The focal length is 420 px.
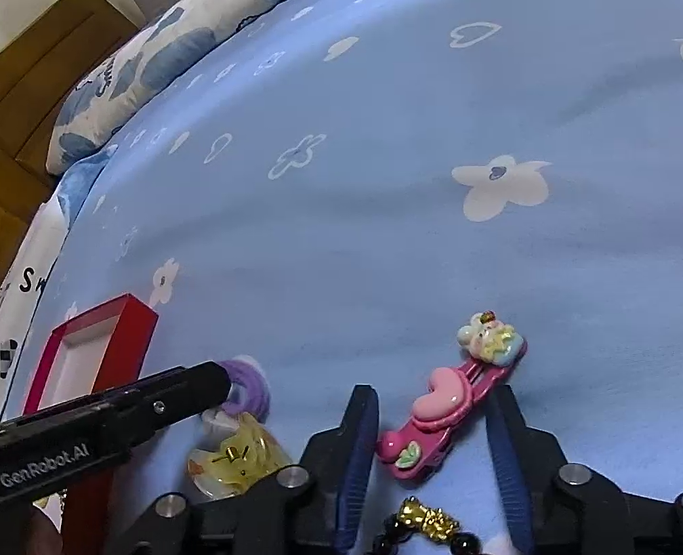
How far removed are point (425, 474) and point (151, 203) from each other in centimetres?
39.7

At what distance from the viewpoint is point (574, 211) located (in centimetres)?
12.7

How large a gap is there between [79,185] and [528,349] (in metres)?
0.910

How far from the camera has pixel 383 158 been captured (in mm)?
205

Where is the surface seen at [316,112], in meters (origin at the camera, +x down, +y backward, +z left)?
(-0.117, -0.282, 0.021)

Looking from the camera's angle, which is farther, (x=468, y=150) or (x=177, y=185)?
(x=177, y=185)

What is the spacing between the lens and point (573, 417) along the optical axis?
95mm

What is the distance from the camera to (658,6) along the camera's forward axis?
0.155 metres

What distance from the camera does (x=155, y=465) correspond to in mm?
189

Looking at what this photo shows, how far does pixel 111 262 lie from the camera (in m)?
0.403

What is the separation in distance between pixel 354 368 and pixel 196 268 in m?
0.159

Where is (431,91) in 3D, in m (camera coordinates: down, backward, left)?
(-0.107, -0.217, -0.047)

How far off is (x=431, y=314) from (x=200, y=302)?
0.492 feet

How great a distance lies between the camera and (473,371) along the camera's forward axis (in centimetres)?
11.6

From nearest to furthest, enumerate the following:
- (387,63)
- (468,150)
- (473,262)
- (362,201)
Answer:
(473,262), (468,150), (362,201), (387,63)

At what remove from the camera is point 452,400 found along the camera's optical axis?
0.359ft

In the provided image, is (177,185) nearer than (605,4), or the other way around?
(605,4)

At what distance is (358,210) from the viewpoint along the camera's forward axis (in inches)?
7.66

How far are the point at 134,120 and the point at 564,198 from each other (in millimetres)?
970

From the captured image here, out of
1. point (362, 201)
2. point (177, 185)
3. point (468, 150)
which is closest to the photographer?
point (468, 150)

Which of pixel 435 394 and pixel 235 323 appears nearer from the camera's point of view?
pixel 435 394

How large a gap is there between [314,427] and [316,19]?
0.492 m

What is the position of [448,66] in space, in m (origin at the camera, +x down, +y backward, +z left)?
(-0.129, -0.224, -0.059)
